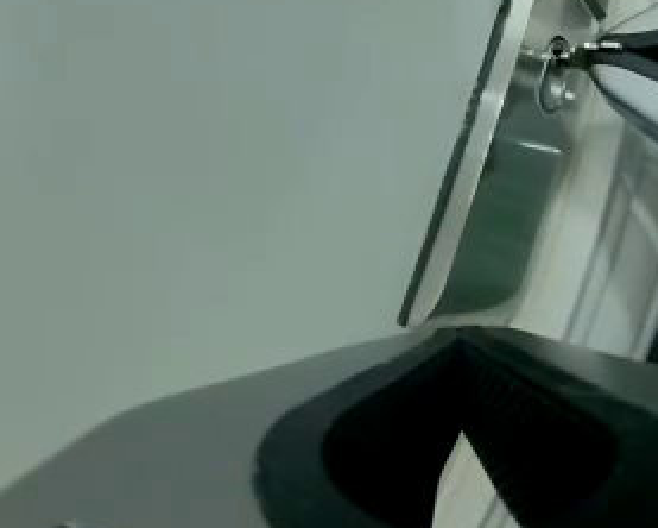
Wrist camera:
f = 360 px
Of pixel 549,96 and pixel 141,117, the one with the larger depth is pixel 549,96.
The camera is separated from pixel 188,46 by 85 mm.
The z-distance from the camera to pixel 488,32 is 115 mm.
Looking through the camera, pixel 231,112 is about 97 mm away.
